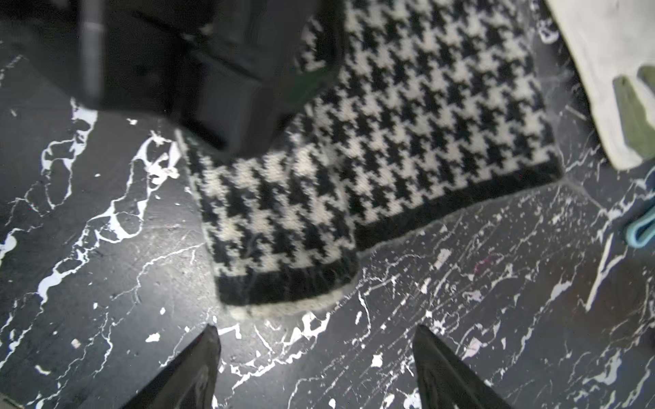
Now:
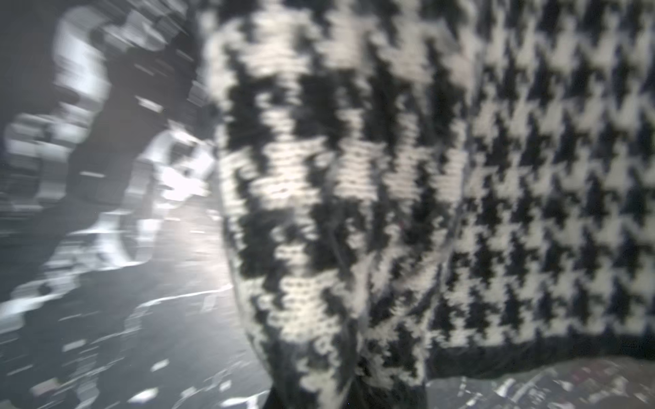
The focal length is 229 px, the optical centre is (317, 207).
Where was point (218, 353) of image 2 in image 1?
[205, 294]
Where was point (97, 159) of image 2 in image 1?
[97, 164]
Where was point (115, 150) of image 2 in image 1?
[109, 155]
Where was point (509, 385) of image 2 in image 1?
[429, 283]
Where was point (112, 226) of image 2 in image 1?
[113, 209]
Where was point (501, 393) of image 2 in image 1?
[425, 289]
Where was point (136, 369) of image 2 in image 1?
[143, 317]
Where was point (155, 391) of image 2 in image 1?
[160, 333]
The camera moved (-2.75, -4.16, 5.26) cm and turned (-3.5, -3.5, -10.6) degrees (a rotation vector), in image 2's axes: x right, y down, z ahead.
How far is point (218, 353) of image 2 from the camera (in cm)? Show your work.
In image 1: (205, 294)
Lens distortion: small, but non-square pixels can throw off triangulation
Depth by eye ~ 12.8 cm
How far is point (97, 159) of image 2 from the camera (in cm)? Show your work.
In image 1: (97, 164)
Lens distortion: small
With the camera's turn undone = (97, 164) rotated by (3.5, 3.5, 10.6) degrees = (131, 115)
Parallax in y = 115 - 159 = -44 px
Pixels from centre = 115 - 207 = -92 px
Depth = (focal length * move down - pixels from centre * move ahead) / parallax = (229 * (-4.16) - (-92) * 5.26) / (-44) = (-952.64 - (-483.92)) / (-44) = -468.72 / (-44) = 10.7 cm
